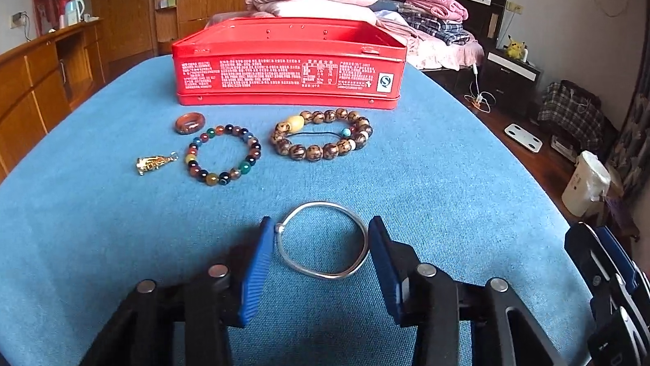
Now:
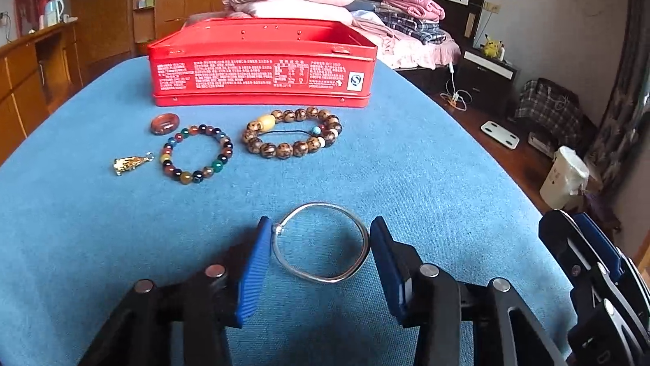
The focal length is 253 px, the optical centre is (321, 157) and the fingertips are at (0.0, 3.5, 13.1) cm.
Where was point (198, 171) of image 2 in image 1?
[224, 173]
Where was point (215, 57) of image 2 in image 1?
[241, 56]
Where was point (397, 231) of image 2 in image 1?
[429, 238]
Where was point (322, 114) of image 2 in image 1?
[352, 115]
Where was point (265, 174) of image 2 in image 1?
[295, 176]
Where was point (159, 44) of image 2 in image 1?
[183, 43]
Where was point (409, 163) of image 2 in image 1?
[441, 168]
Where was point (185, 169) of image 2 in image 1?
[211, 170]
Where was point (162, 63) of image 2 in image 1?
[187, 61]
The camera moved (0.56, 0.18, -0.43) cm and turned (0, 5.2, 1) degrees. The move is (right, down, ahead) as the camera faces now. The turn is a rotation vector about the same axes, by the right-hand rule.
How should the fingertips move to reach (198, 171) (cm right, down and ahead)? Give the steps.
In image 1: (224, 173)
Lens distortion: small
With the camera's turn undone = (224, 173) rotated by (0, -5.2, -1) degrees = (197, 176)
Shift in y = 176 - 171 = 5 px, too small to triangulate
Depth by eye ~ 15.0 cm
Right of the camera ~ -8.0 cm
Down from the camera ~ 0.9 cm
Offset = (right, down, depth) - fingertips = (-8.0, 0.9, 15.0) - (0.0, 3.5, 13.1) = (-8.0, -2.6, 1.9) cm
If I closed now, would that point be between the fingertips? no
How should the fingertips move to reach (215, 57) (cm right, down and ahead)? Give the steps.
In image 1: (241, 56)
Lens distortion: too large to triangulate
Depth by eye ~ 21.4 cm
Right of the camera ~ -10.2 cm
Down from the camera ~ -9.6 cm
Offset = (right, down, depth) - fingertips = (-10.2, -9.6, 21.4) - (0.0, 3.5, 13.1) = (-10.2, -13.1, 8.3) cm
If I closed now, would that point be between the fingertips? no
